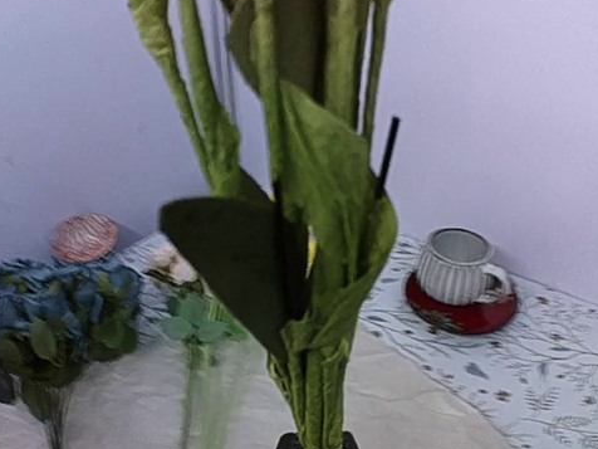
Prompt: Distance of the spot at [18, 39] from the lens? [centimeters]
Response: 50.6

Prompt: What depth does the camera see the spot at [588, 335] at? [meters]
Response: 0.463

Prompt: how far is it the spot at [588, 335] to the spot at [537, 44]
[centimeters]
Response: 38.0

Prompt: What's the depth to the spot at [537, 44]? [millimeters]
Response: 441

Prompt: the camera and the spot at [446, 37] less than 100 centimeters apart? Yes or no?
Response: Yes.

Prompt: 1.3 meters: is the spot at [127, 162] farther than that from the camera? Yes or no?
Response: No.

